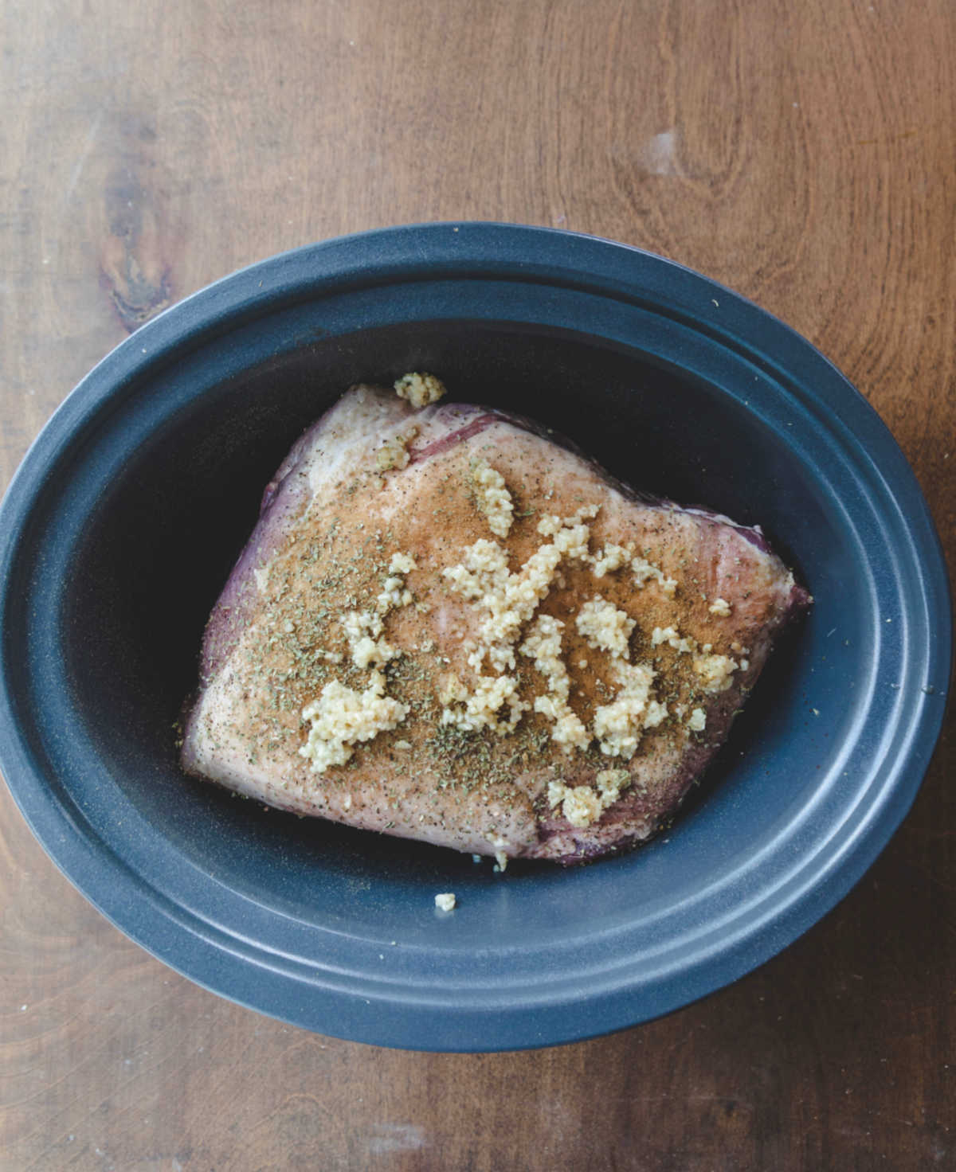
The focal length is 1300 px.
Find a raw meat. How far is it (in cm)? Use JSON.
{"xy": [478, 640], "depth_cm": 42.2}
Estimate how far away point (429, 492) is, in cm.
43.3
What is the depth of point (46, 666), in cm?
40.0
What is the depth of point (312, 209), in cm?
47.6
